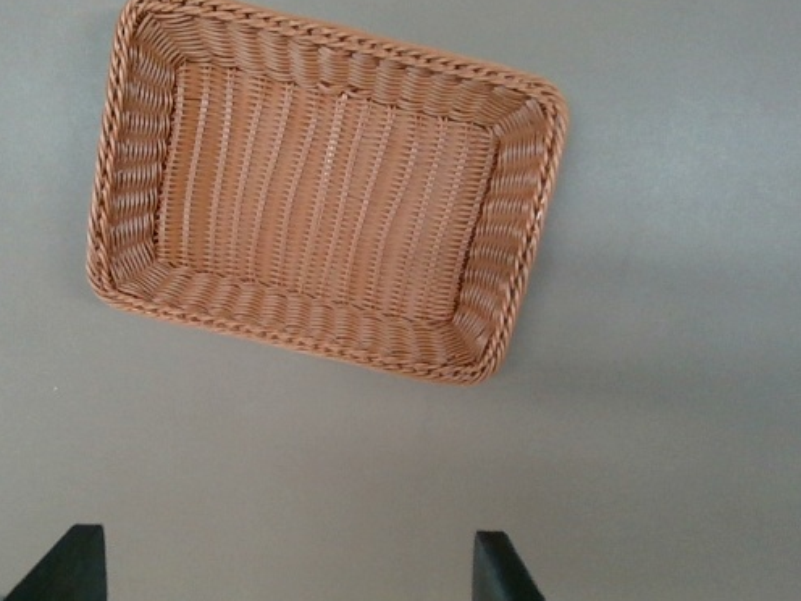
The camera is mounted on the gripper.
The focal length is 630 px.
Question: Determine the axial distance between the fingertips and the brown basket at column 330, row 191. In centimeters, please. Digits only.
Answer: 38.8

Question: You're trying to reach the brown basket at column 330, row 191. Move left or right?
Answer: right

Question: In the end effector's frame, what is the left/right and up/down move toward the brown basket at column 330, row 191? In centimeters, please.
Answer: right 1.0 / up 14.6

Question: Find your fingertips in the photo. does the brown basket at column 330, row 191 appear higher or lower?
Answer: higher

